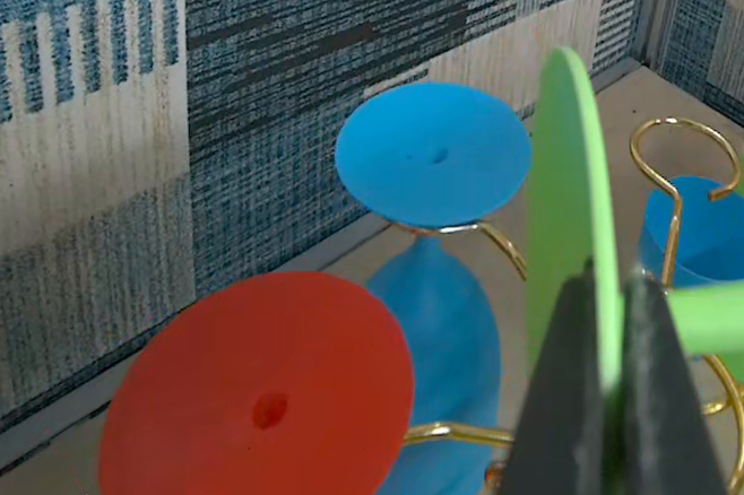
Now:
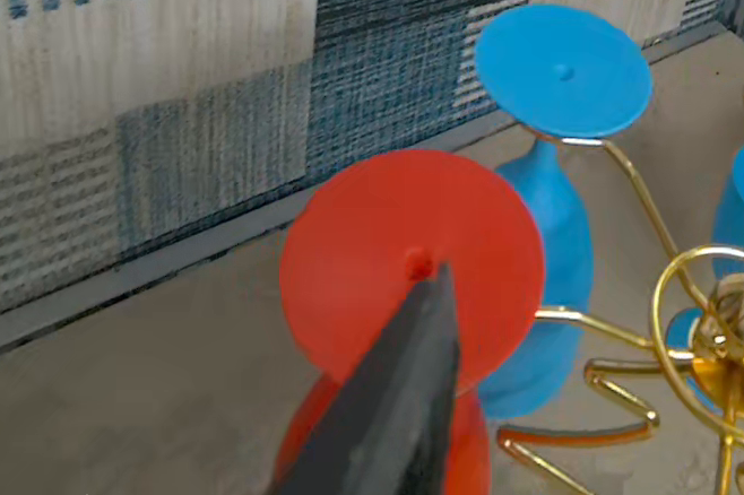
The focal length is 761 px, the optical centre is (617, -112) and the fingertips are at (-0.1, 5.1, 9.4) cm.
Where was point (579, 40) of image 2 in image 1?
[451, 118]
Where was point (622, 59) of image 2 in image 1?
[499, 131]
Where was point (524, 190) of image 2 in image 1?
[398, 296]
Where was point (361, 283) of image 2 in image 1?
[197, 448]
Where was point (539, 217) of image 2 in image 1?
[412, 325]
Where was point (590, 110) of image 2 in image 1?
[466, 193]
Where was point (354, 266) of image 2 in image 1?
[189, 432]
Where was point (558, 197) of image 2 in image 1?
[445, 289]
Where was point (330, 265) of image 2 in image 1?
[159, 438]
